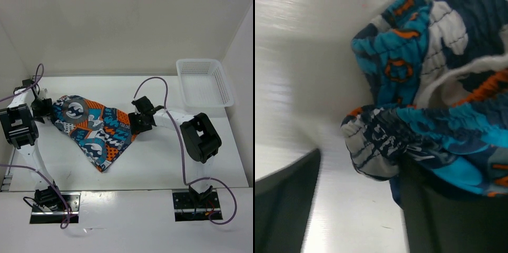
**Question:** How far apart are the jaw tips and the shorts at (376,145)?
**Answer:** roughly 41 millimetres

